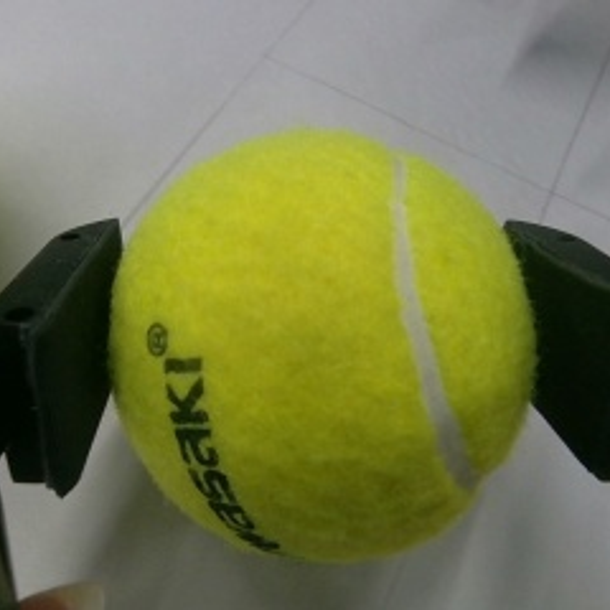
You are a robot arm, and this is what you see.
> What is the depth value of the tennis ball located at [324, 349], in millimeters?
62
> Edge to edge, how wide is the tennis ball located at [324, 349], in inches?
2.2
